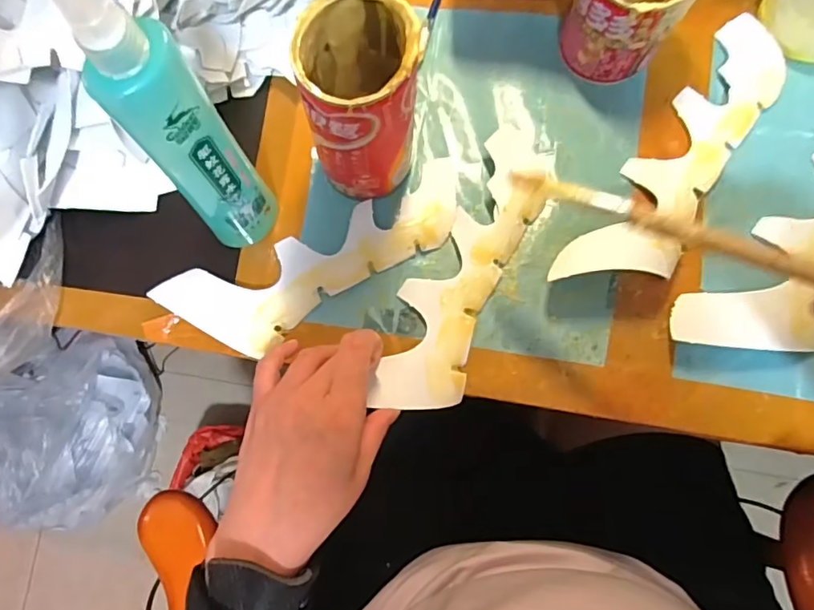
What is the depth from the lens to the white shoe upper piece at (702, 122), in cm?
36.1
